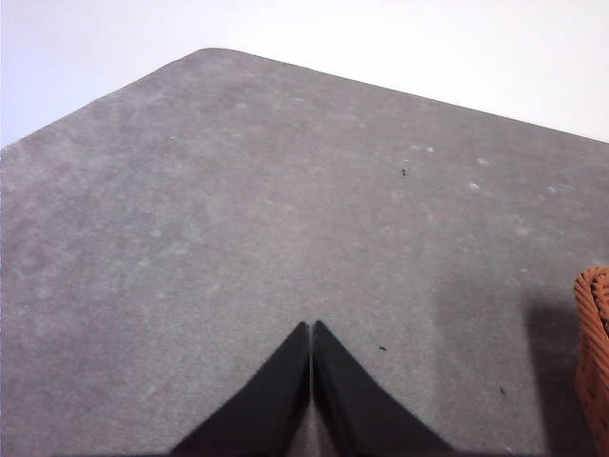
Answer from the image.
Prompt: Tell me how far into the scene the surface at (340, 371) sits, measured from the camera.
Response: 9.5 cm.

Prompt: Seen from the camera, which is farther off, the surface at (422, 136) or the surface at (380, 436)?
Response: The surface at (422, 136).

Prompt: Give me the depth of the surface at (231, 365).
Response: 24.7 cm.

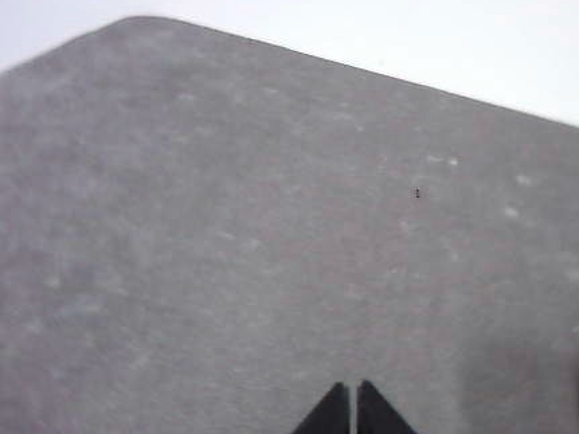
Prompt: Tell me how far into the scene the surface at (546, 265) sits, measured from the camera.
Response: 42.2 cm.

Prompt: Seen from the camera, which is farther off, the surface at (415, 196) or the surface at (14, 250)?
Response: The surface at (415, 196).

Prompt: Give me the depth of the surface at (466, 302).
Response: 36.7 cm.

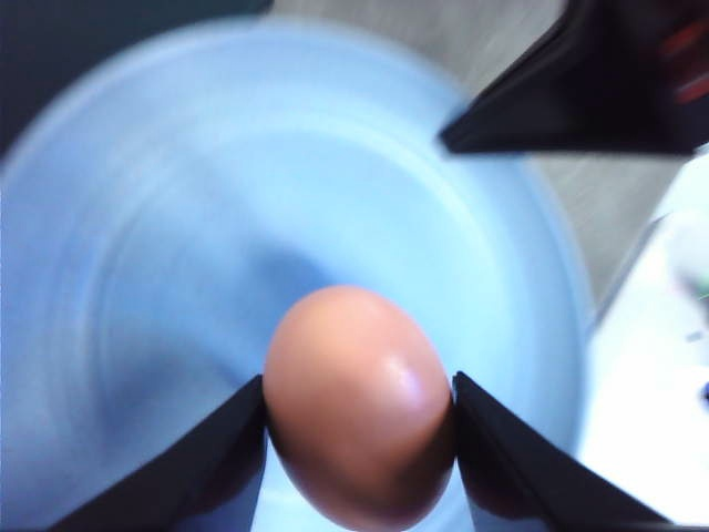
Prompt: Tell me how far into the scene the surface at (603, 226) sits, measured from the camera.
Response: 33.0 cm.

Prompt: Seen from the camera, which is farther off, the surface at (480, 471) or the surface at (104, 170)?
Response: The surface at (104, 170).

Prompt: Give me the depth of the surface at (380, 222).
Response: 20.6 cm.

